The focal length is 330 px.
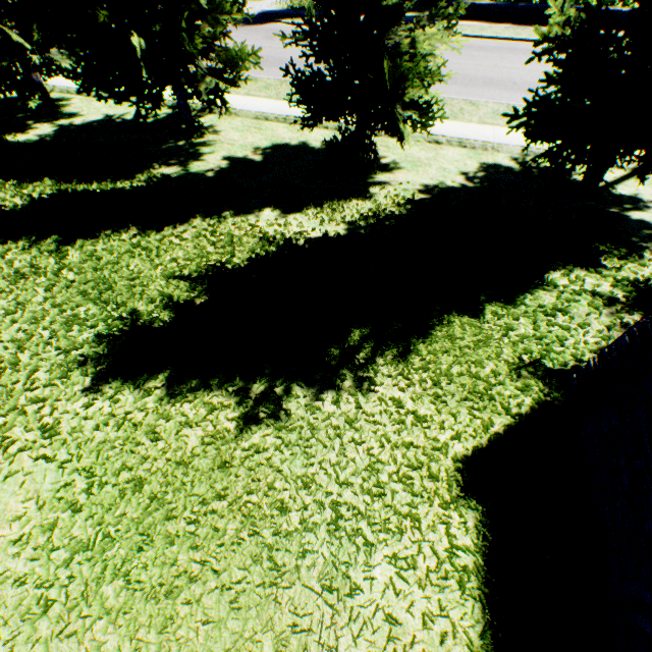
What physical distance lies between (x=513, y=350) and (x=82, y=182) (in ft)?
31.4

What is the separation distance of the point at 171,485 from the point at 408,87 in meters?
7.90

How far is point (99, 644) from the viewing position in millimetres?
2322

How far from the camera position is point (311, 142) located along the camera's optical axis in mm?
9539

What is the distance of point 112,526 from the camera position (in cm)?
282

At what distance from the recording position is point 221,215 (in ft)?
21.7

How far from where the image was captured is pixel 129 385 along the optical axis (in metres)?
3.68

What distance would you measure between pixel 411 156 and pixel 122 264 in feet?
25.1

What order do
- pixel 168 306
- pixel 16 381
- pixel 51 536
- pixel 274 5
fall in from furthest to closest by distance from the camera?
pixel 274 5 → pixel 168 306 → pixel 16 381 → pixel 51 536

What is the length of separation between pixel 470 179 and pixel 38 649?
10.0 meters

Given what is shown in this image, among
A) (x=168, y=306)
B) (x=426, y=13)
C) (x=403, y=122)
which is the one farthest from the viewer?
(x=426, y=13)

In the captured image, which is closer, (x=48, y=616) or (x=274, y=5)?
(x=48, y=616)

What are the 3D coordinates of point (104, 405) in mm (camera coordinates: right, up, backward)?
(-2428, -876, -3572)

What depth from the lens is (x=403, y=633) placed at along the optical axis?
2.37 meters

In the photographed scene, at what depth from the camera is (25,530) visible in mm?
2770

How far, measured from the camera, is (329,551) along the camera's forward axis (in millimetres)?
2711

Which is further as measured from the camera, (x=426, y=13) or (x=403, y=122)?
(x=426, y=13)

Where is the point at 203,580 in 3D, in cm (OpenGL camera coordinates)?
(-96, -199, -255)

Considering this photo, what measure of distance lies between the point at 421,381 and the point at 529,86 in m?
14.3

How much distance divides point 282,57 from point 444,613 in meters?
19.0

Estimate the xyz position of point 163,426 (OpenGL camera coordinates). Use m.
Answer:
(-1.69, -1.04, -3.39)

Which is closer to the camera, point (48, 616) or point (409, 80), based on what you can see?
point (48, 616)

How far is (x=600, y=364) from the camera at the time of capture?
3107mm
